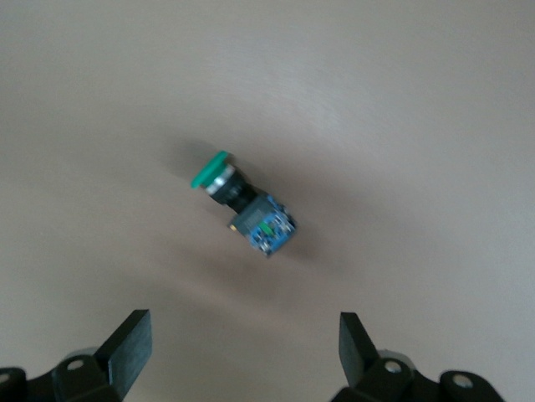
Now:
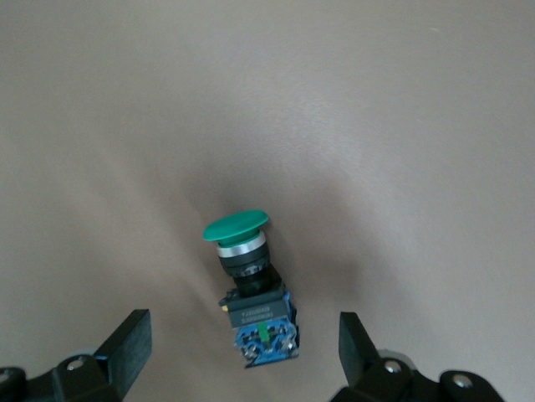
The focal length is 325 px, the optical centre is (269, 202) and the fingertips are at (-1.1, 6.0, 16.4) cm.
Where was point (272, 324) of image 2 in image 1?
[267, 219]
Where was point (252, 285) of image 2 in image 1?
[241, 202]
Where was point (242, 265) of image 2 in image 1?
[227, 193]
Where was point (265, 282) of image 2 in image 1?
[250, 196]
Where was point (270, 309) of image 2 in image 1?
[260, 210]
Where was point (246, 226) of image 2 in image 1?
[215, 164]
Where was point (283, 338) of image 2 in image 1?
[280, 224]
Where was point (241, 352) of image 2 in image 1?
[259, 250]
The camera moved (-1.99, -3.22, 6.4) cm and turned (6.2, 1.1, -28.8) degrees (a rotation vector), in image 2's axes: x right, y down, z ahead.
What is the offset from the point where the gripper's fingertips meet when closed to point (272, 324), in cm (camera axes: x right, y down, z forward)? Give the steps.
In image 1: (267, 219)
Lens distortion: small
Corrected for the turn = (267, 219) rotated by (-6.2, -1.1, 28.8) degrees = (244, 248)
Parallax in y = 248 − 324 = -76 px
Pixels from centre = 248 − 202 = 46 px
Depth = (focal length × move down − pixels from centre × move ahead) / parallax = (325 × (-3.22) − 46 × 6.4) / (-76) = (-1046.5 − 294.4) / (-76) = -1340.9 / (-76) = 17.6 cm
Right of the camera = (x − centre x) × depth / focal length = (272 − 269) × 17.6 / 325 = 0.2 cm
Down from the camera = (y − centre y) × depth / focal length = (324 − 202) × 17.6 / 325 = 6.6 cm
Offset = (right, down, depth) − fingertips = (0.2, 6.6, 17.6) − (-1.1, 6.0, 16.4) = (1.3, 0.6, 1.2) cm
Would closing now pinch that exact spot? maybe
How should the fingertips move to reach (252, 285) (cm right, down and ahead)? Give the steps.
In image 1: (241, 202)
Lens distortion: small
Corrected for the turn = (241, 202) rotated by (-6.2, -1.1, 28.8) degrees = (230, 221)
Parallax in y = 221 − 285 = -64 px
Pixels from centre = 221 − 202 = 19 px
Depth = (focal length × move down − pixels from centre × move ahead) / parallax = (325 × (-3.22) − 19 × 6.4) / (-64) = (-1046.5 − 121.6) / (-64) = -1168.1 / (-64) = 18.3 cm
Right of the camera = (x − centre x) × depth / focal length = (252 − 269) × 18.3 / 325 = -1.0 cm
Down from the camera = (y − centre y) × depth / focal length = (285 − 202) × 18.3 / 325 = 4.7 cm
Offset = (right, down, depth) − fingertips = (-1.0, 4.7, 18.3) − (-1.1, 6.0, 16.4) = (0.1, -1.3, 1.9) cm
Would closing now pinch that exact spot? no
